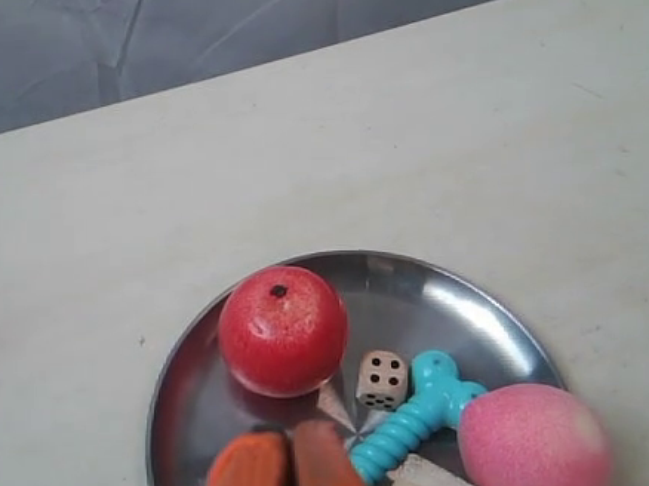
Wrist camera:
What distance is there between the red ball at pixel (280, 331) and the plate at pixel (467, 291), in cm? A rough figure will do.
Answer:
The distance is about 15 cm.
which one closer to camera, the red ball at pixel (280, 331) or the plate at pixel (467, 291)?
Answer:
Going with the red ball.
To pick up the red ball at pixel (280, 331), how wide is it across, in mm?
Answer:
79 mm wide.
